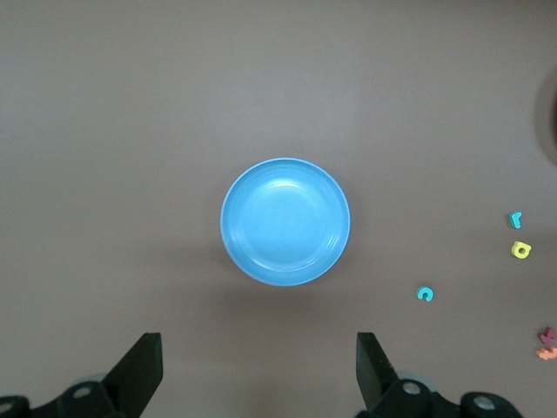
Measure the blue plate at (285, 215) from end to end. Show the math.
Real size ≈ 19.7 cm
Endpoints: (220, 221), (349, 221)
Size in pixels = 349 - 220 = 129 px
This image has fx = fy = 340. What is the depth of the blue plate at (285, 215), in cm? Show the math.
Distance = focal length · real size / size in pixels = 340 · 19.7 / 129 = 51.9 cm
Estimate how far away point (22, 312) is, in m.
0.554
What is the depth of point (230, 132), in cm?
52.4
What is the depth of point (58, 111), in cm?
51.8
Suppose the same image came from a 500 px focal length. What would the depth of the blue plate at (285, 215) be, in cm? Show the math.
Distance = focal length · real size / size in pixels = 500 · 19.7 / 129 = 76.4 cm
